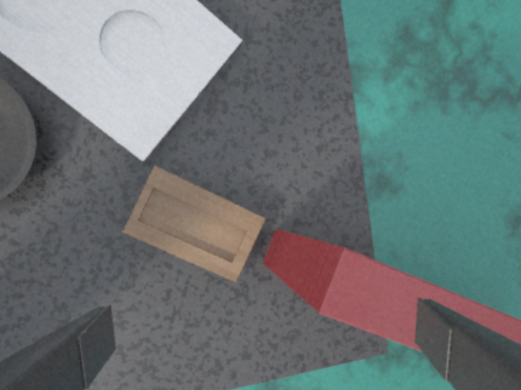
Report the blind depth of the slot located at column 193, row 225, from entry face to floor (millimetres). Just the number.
4
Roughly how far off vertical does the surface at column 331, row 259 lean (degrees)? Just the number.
0
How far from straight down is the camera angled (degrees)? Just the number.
9
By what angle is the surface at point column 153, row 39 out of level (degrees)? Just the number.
0
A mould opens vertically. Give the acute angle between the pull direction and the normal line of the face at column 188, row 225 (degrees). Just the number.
0
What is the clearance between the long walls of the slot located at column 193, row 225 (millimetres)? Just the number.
22
